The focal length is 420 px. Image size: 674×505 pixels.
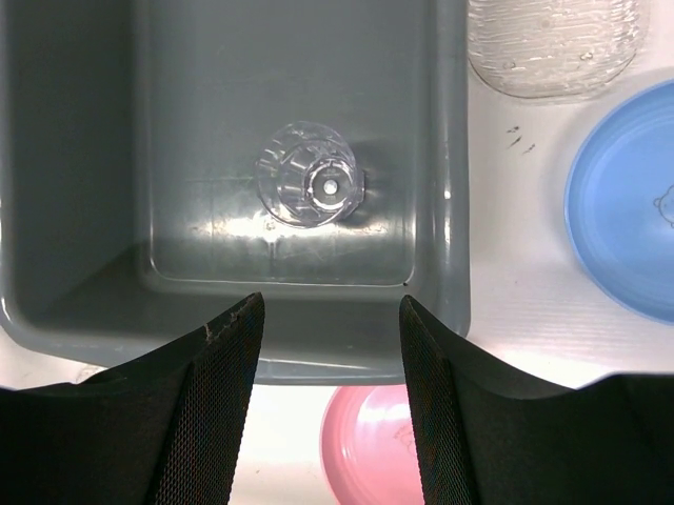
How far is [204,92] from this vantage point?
433mm

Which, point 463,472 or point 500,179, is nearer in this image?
point 463,472

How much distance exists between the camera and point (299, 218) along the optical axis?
41.5cm

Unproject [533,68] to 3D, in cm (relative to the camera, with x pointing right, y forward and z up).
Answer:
(16.6, 36.4, 16.1)

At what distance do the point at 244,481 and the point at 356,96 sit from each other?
42.3 cm

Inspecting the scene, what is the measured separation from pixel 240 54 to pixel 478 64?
0.774 feet

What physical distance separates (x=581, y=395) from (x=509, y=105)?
381 millimetres

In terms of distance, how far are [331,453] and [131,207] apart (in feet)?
1.085

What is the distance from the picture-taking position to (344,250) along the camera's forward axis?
1.337ft

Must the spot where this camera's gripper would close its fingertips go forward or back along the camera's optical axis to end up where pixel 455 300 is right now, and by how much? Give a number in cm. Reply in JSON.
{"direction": "forward", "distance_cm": 10.0}

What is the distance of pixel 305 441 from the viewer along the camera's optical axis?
16.92 inches

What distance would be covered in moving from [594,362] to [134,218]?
0.477 meters

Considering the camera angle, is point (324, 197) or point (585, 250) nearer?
point (585, 250)

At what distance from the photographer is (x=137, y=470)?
6.4cm

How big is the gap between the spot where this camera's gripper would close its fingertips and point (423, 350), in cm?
5.6

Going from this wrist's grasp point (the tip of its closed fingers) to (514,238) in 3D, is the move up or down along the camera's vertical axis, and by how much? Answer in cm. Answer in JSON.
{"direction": "up", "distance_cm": 2.9}

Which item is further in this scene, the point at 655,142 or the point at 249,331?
the point at 655,142

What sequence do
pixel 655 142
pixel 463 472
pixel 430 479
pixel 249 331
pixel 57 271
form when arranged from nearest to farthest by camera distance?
pixel 463 472
pixel 430 479
pixel 249 331
pixel 655 142
pixel 57 271

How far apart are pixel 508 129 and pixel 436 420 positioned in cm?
34.4

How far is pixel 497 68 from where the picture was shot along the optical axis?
0.371 meters

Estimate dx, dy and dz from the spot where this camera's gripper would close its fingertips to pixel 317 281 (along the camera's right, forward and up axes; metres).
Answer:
(-0.023, 0.266, -0.013)

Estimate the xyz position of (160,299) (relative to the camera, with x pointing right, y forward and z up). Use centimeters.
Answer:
(-18.9, 41.8, -5.1)

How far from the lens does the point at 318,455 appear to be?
1.400ft

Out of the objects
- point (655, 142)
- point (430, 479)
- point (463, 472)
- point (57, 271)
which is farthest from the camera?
point (57, 271)

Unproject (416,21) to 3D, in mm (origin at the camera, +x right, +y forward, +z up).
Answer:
(65, 378, 210)

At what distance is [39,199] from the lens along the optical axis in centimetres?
35.3

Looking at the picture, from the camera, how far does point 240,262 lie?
0.433 m
